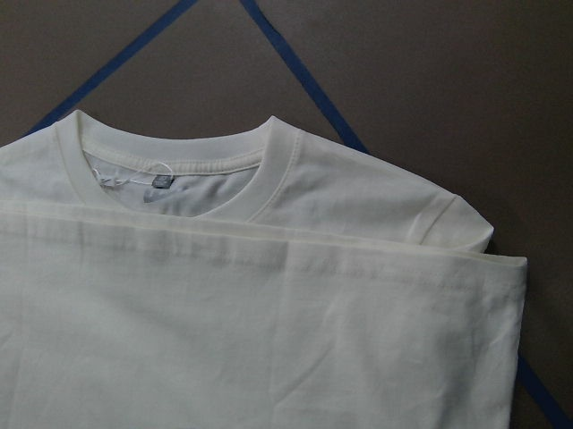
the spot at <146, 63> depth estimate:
331 mm
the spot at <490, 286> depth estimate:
248 mm
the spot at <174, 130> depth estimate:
322 mm
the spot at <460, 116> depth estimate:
278 mm
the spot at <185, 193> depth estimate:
303 mm
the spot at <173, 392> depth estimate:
282 mm
